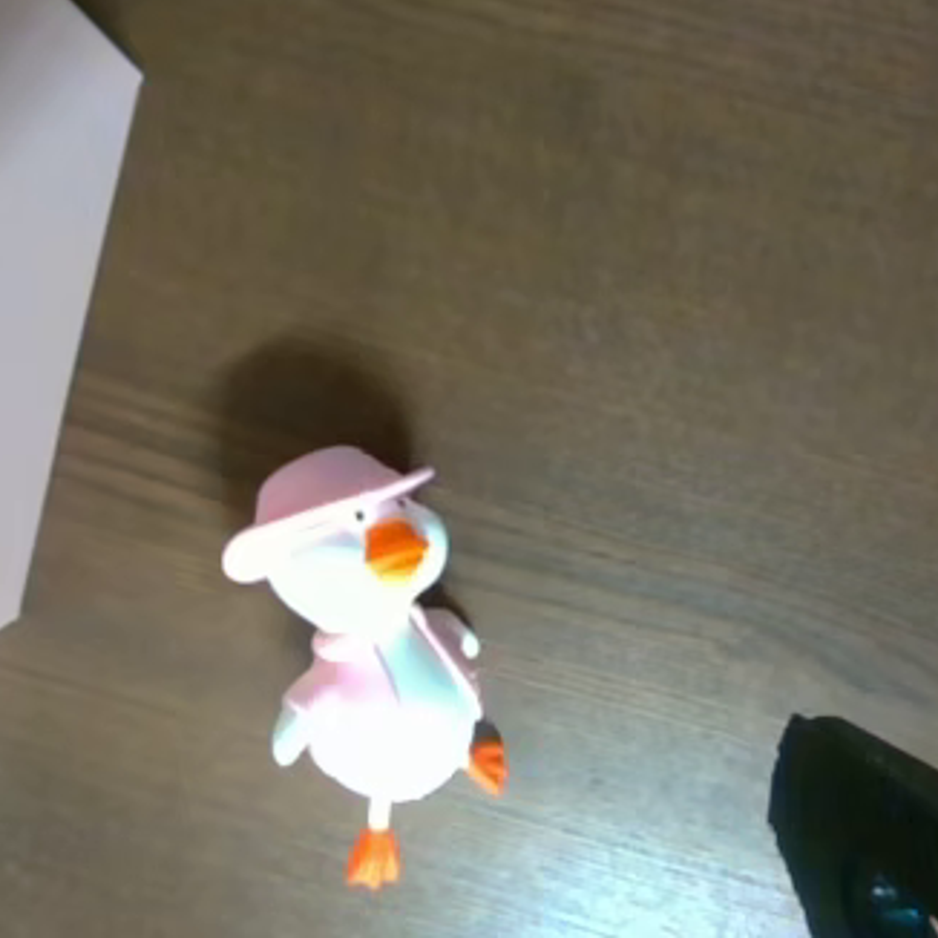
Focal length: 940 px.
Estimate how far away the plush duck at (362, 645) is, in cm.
26.9
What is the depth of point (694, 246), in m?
0.30
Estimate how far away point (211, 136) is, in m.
0.30
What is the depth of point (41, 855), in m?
0.32
